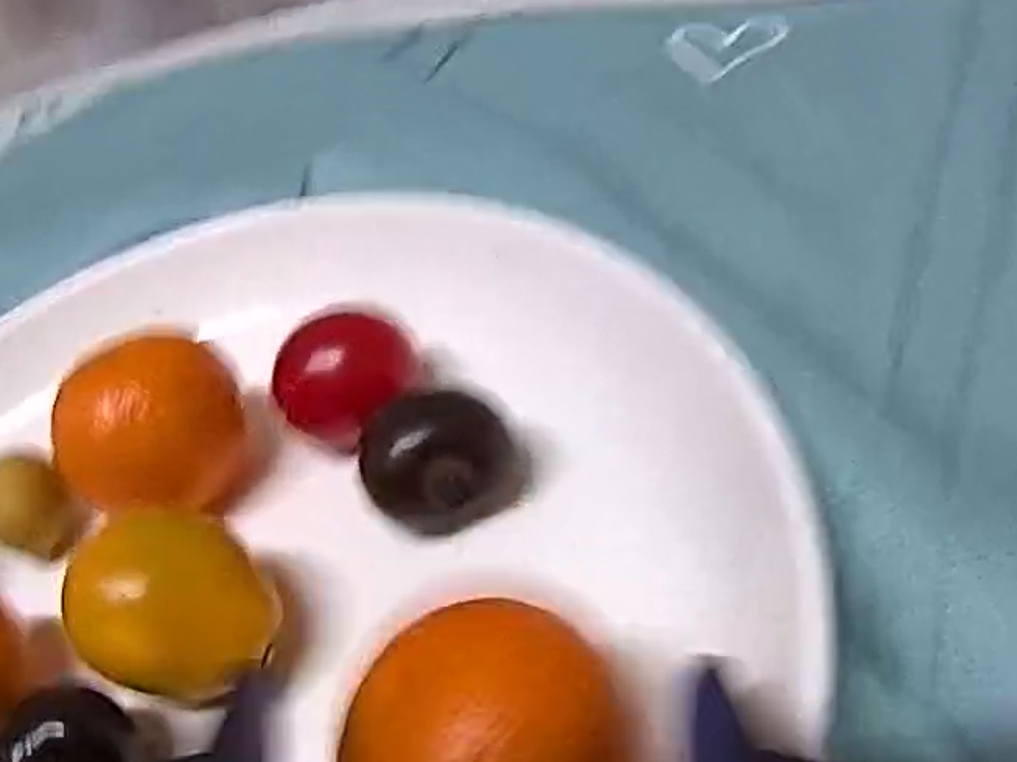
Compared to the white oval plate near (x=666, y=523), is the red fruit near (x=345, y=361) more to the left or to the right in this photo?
left

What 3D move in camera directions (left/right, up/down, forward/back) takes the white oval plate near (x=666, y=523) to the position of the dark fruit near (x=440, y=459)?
left: 40 mm, up: 11 mm, forward: 16 mm

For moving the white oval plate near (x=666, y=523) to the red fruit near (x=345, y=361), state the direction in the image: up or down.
up

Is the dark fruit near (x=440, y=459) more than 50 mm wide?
no

